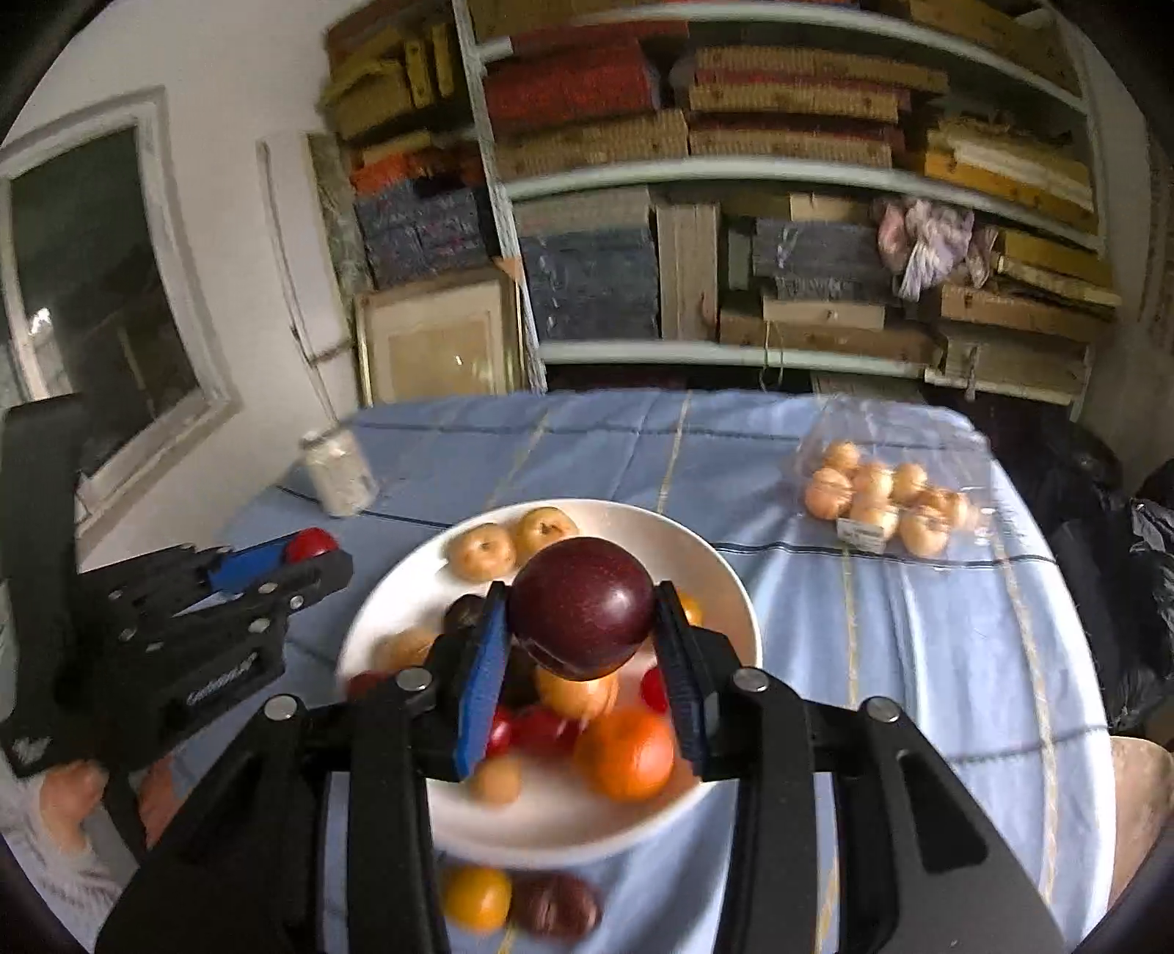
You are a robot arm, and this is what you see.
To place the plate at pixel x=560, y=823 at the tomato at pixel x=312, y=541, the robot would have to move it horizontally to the left in the image.
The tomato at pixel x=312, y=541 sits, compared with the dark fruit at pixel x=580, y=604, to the left in the photo.
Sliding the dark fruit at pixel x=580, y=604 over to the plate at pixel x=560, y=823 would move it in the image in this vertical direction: down.
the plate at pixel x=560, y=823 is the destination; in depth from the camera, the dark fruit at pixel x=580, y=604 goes farther
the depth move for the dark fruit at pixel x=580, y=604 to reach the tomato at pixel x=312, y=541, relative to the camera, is farther
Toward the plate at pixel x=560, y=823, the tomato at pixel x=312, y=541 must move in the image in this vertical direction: down.
